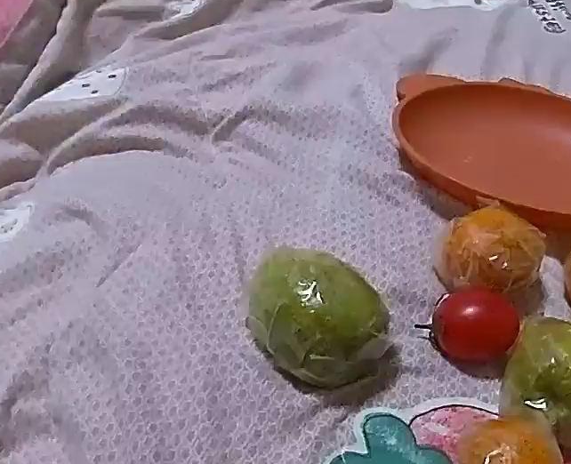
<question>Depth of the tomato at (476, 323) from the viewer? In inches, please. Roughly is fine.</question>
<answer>8 in</answer>
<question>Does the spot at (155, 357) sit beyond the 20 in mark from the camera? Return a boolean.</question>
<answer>False</answer>
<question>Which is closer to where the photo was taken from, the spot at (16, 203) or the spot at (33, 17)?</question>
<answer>The spot at (16, 203)</answer>
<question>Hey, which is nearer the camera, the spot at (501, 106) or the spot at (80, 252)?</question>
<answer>The spot at (80, 252)</answer>
